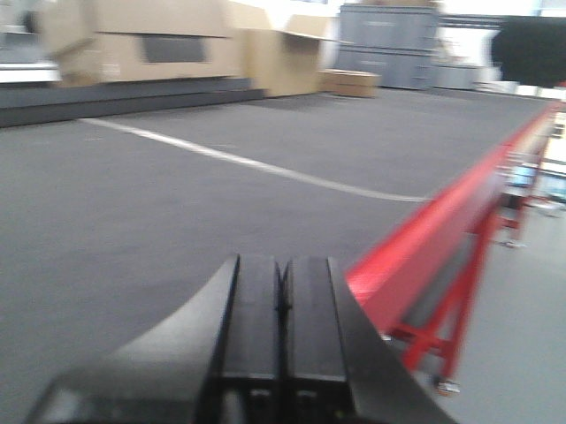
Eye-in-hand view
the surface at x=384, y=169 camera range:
789 mm
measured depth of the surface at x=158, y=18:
1149 mm
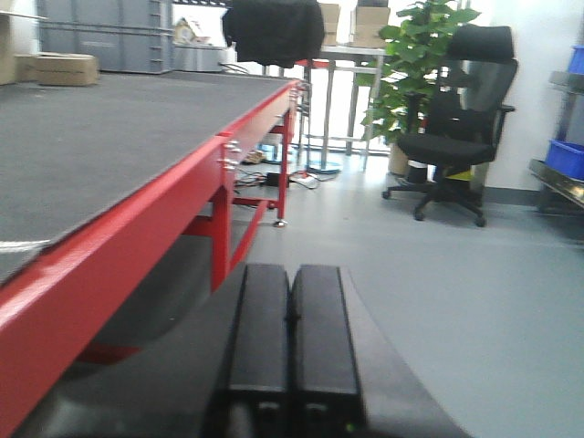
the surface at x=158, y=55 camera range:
2366 mm
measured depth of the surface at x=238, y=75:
2681 mm
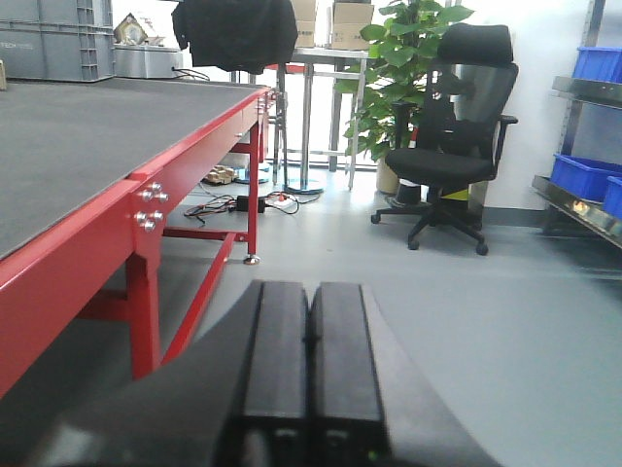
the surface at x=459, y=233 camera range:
2765 mm
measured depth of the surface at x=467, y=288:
2118 mm
